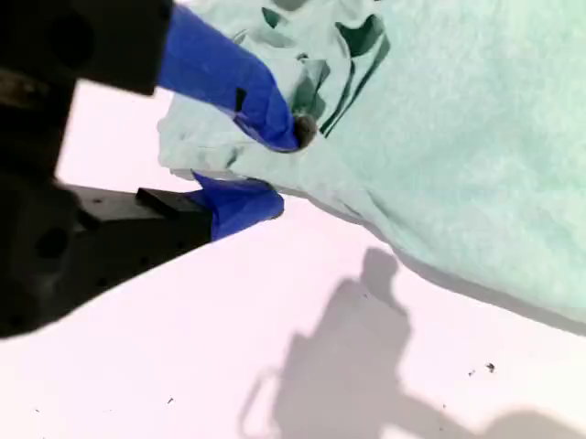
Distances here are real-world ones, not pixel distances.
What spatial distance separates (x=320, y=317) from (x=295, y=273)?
24 millimetres

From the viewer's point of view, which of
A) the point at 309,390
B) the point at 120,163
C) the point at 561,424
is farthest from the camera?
the point at 120,163

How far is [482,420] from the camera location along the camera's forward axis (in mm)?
133

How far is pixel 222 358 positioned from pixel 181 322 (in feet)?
0.11

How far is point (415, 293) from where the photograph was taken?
14.8 centimetres

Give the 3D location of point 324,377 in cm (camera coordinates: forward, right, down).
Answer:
(16.6, 0.5, 7.6)

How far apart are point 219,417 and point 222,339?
4.0 centimetres

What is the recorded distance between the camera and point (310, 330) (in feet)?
0.56

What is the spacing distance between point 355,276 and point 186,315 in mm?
101

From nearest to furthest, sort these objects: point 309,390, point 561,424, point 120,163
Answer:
point 561,424
point 309,390
point 120,163

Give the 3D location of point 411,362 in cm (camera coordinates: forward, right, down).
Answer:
(14.8, 3.6, 6.2)

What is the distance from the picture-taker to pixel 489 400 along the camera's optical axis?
0.436 ft

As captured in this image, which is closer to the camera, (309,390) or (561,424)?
(561,424)

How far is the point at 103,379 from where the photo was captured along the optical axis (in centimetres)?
24.1

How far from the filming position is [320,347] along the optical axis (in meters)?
0.17

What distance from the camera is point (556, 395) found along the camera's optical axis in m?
0.12

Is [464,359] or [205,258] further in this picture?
[205,258]

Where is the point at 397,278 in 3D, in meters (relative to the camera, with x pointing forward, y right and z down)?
(0.152, 0.033, 0.028)

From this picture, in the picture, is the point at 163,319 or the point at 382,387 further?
the point at 163,319

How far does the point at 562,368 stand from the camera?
12.3 cm

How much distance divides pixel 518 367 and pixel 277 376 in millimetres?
99

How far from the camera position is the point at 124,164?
9.72 inches

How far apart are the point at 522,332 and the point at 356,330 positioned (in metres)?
0.06
